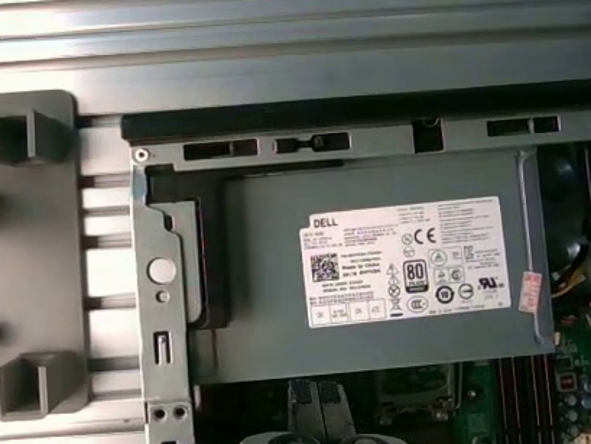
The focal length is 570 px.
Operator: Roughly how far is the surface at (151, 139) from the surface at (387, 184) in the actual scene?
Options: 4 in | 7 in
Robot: 4 in
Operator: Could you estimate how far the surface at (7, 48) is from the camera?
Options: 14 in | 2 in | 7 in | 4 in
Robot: 14 in
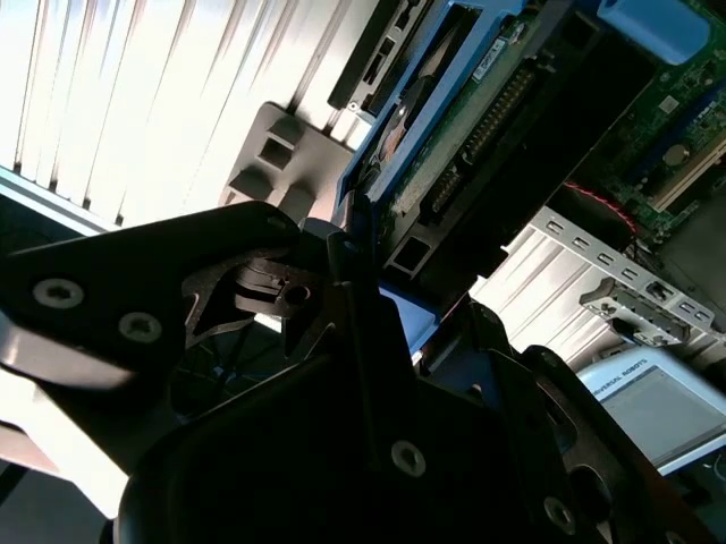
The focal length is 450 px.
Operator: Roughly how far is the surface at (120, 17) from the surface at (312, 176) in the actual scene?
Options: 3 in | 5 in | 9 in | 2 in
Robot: 9 in
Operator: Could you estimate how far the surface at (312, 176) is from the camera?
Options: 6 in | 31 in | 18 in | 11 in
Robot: 18 in
